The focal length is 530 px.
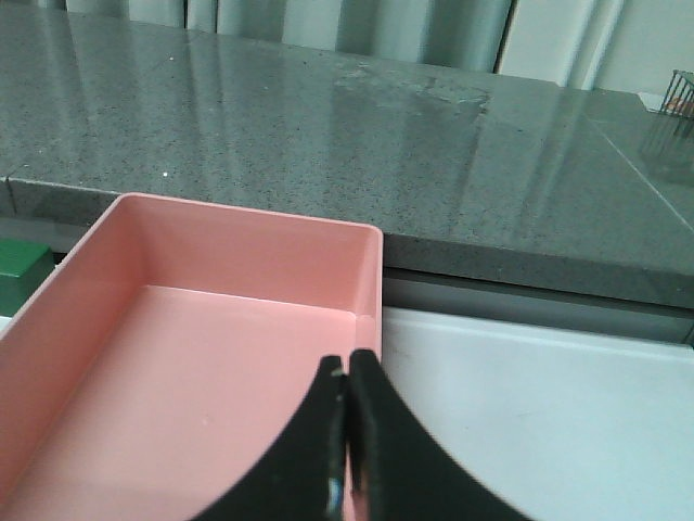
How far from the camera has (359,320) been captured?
0.50 metres

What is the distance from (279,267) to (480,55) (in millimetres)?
720

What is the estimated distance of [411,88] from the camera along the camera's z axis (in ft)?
2.91

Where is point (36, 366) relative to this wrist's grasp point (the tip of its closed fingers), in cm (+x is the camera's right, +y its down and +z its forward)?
(-21.0, 4.8, 24.6)

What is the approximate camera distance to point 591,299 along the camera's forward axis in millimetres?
545

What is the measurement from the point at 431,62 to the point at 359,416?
1.05 metres

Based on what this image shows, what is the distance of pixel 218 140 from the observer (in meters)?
0.62

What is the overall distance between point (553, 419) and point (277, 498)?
0.45 m

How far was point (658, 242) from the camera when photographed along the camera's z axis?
1.802 feet

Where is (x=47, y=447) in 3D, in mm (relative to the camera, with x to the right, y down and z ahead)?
(-205, 138, 373)

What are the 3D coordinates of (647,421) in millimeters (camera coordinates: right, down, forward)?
(267, 152, 473)

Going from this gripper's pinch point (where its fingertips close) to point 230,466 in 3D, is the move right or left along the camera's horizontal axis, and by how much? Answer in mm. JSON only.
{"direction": "left", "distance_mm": 83}

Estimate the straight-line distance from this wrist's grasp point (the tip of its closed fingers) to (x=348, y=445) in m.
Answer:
0.03

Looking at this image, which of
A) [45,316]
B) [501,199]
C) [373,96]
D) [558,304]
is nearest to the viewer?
[45,316]

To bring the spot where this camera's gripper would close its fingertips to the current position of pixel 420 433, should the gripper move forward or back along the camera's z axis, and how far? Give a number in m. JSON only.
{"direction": "back", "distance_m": 0.036}

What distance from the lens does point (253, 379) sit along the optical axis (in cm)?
44.7

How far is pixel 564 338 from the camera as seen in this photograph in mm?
552

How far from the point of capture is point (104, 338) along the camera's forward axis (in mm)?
458

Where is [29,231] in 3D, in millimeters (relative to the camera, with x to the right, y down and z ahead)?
(-306, -16, 526)

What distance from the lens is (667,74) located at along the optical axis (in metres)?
1.02

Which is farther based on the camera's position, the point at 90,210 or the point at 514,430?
the point at 90,210

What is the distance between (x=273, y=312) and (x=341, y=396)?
0.43 m

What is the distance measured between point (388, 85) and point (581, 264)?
19.47 inches

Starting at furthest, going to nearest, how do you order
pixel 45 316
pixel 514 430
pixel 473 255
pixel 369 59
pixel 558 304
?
1. pixel 369 59
2. pixel 558 304
3. pixel 473 255
4. pixel 514 430
5. pixel 45 316

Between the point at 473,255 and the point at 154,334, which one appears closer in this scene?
the point at 154,334

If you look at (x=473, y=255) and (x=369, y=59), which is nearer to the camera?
(x=473, y=255)

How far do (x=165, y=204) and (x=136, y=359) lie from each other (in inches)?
5.35
